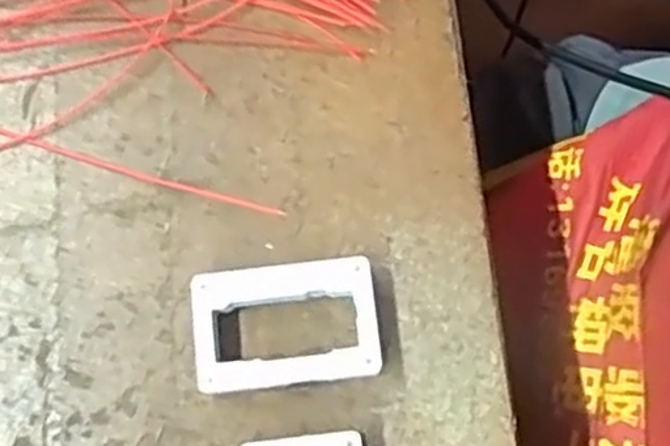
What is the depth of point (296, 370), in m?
0.299
